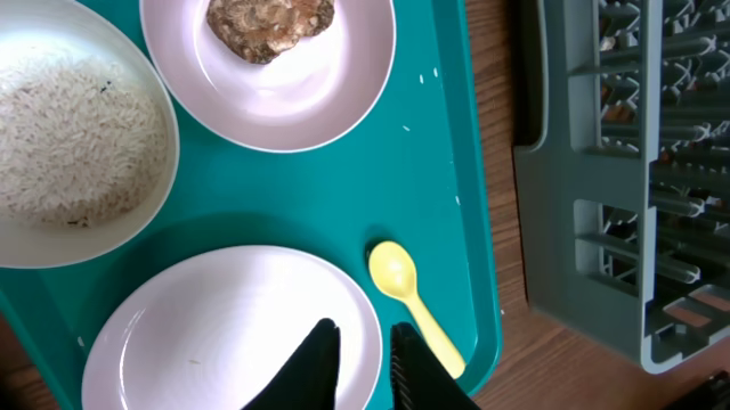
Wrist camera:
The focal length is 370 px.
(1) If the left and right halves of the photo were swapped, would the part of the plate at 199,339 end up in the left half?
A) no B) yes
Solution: A
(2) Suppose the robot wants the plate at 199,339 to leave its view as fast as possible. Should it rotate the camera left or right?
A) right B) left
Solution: A
